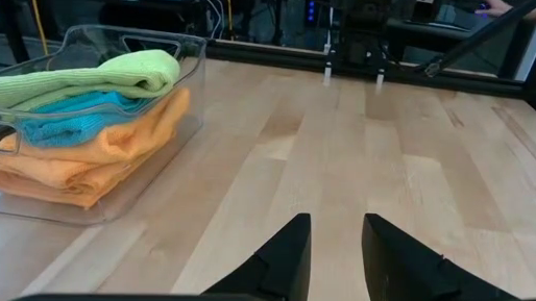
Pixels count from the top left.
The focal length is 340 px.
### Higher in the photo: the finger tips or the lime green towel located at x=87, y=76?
the lime green towel located at x=87, y=76

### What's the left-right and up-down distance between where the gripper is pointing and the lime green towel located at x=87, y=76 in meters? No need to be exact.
0.19 metres to the left, 0.04 metres up

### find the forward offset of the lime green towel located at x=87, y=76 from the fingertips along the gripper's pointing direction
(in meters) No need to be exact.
0.18 metres

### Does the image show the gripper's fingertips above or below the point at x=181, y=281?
above

